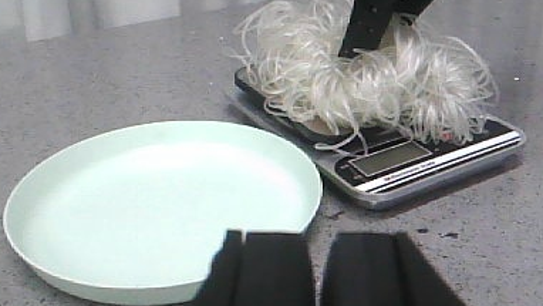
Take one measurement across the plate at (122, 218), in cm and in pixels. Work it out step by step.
Physical size ≈ 17.6 cm
Opposite edges: (8, 235), (320, 190)
Apparent size = √((320 - 8)² + (235 - 190)²) = 315 px
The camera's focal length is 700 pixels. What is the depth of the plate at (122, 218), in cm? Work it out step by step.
Distance = focal length · physical size / apparent size = 700 · 17.6 / 315 = 39.1 cm
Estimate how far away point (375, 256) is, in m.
0.106
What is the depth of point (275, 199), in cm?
43.3
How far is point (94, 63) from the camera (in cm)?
66.5
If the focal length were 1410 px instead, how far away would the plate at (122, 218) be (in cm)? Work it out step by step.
Distance = focal length · physical size / apparent size = 1410 · 17.6 / 315 = 78.8 cm
